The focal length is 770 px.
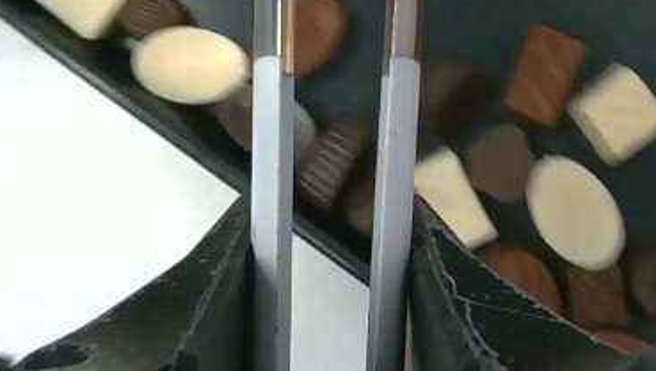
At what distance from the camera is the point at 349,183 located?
0.894 feet

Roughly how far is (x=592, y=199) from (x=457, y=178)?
4.7 cm

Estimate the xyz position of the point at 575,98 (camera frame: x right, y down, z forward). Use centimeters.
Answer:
(9.2, -3.3, 28.3)

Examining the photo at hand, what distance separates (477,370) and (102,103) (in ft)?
0.83

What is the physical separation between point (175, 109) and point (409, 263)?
18.6 cm

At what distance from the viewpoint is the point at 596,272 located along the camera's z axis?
26.8 centimetres

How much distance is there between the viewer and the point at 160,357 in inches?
2.94

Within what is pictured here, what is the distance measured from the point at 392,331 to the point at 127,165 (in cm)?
20.3

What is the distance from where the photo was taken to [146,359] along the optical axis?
73 mm

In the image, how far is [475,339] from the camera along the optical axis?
80 millimetres

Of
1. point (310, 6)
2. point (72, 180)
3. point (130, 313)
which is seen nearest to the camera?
point (130, 313)

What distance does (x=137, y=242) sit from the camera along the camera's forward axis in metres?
0.29

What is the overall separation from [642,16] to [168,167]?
0.19 meters

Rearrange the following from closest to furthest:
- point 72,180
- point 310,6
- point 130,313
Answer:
point 130,313
point 310,6
point 72,180

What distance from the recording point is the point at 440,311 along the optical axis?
8.9 cm

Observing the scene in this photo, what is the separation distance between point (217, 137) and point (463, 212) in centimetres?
9.1

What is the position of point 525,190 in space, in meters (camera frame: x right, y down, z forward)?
(0.070, 0.002, 0.270)

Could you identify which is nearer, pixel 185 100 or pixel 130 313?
pixel 130 313

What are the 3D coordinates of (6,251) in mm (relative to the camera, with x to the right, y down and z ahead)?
(-123, 25, 298)

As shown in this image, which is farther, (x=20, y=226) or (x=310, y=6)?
(x=20, y=226)

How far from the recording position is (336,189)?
0.27 metres

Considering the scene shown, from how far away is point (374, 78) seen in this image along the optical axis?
287mm
